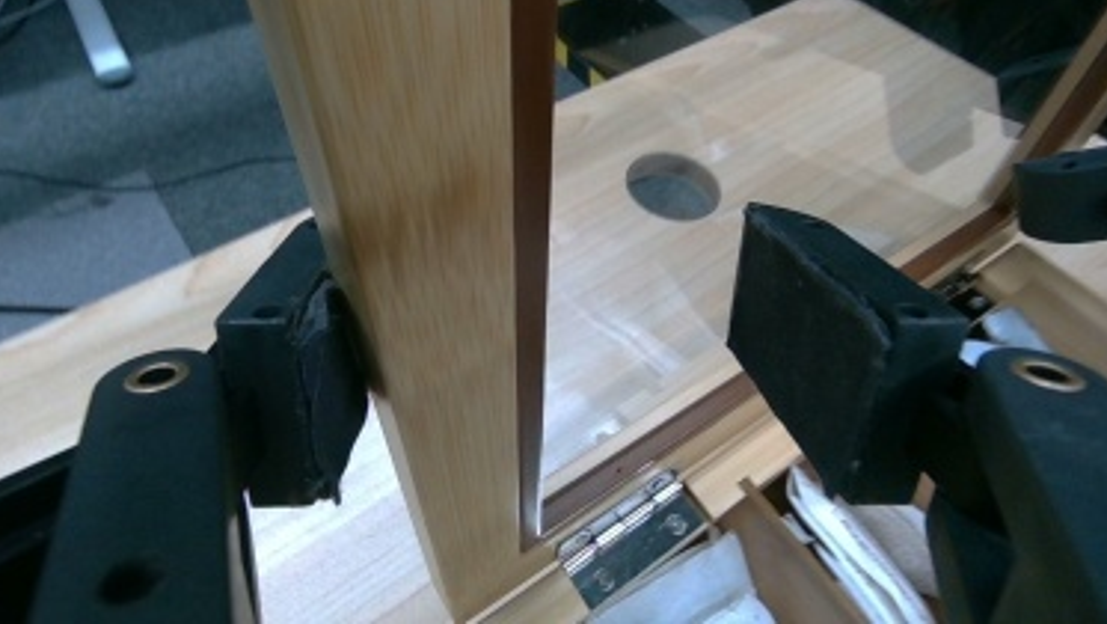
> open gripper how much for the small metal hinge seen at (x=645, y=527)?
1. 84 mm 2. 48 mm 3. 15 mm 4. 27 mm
3.
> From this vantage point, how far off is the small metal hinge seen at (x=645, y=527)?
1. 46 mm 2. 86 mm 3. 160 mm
3.
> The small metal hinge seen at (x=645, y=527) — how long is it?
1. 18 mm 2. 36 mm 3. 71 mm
2.
